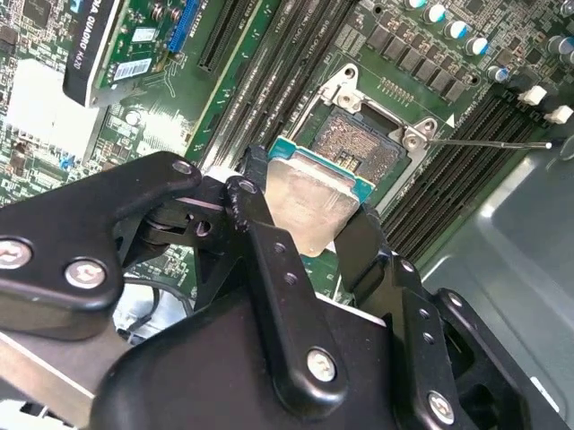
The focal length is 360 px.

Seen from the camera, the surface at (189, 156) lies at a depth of 0.187 meters.
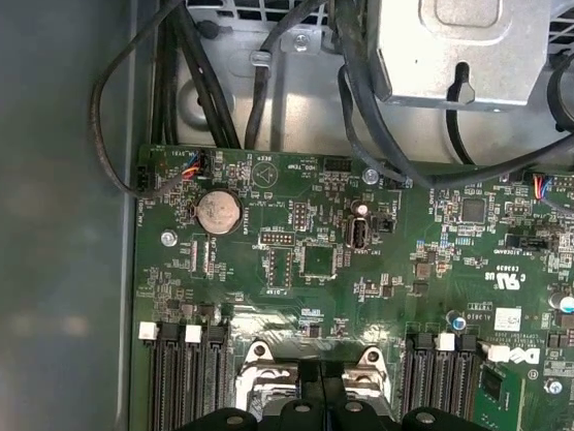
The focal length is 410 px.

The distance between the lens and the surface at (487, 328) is 0.199 meters.
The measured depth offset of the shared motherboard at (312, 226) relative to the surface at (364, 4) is 0.071 meters.
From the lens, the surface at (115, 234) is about 0.184 meters away.
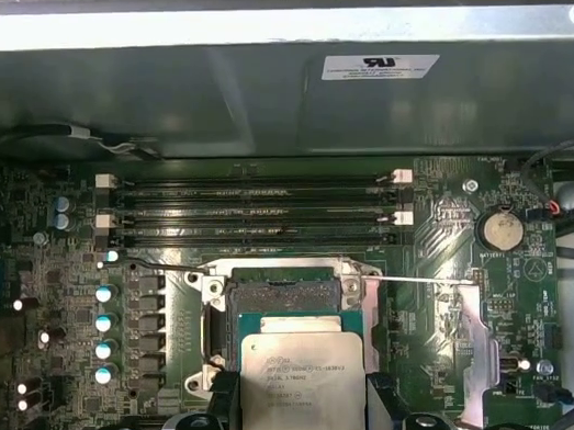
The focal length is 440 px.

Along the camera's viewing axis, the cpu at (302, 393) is 0.151 meters out.
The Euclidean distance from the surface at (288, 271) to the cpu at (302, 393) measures 0.082 meters.
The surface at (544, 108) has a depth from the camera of 0.162 meters.
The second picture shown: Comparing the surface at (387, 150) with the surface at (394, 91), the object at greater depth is the surface at (387, 150).
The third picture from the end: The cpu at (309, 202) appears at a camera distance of 0.145 meters.
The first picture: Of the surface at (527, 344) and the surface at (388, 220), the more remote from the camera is the surface at (388, 220).
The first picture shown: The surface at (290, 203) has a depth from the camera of 0.145 meters.
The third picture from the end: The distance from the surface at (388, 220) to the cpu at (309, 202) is 0.104 meters.
